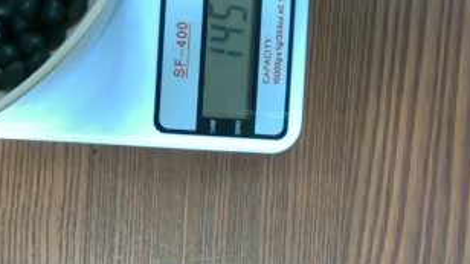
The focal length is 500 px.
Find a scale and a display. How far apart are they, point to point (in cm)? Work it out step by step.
Scale: at (185, 81), depth: about 19.9 cm
Display: at (226, 96), depth: about 20.2 cm
Gap in the image plane: about 1.8 cm
Depth gap = 20.2 - 19.9 = 0.3 cm
Distance = sqrt(gap in the image plane^2 + depth gap^2) = sqrt(1.8^2 + 0.3^2) = 1.8 cm
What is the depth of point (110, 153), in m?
0.22
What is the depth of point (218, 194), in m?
0.22
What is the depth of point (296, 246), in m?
0.22
